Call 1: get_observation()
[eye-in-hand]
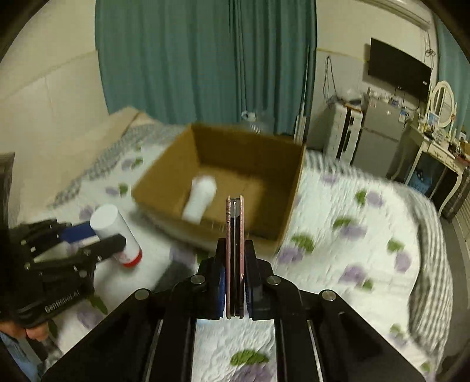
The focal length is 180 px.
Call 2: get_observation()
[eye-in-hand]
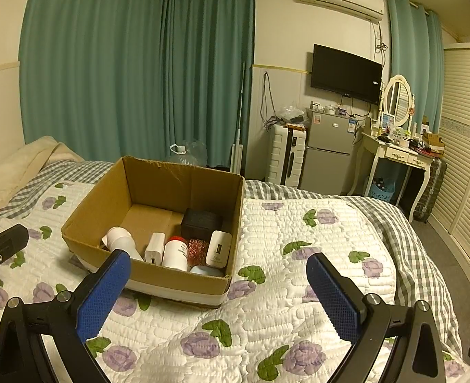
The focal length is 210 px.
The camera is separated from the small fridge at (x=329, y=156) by 63.9 inches.
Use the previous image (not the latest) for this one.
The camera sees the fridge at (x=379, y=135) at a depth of 45.0 inches.
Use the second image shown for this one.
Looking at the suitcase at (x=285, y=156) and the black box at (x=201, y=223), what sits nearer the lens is the black box.
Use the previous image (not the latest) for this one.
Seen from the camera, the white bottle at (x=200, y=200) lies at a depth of 12.2 inches.
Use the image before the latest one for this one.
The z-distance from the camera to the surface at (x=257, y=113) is 74.1 inches.
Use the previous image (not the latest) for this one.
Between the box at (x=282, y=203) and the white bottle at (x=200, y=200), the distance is 6.0 inches.
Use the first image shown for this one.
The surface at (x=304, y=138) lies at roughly 77.4 inches from the camera.
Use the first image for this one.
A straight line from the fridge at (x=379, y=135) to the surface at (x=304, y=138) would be 37.1 inches long.
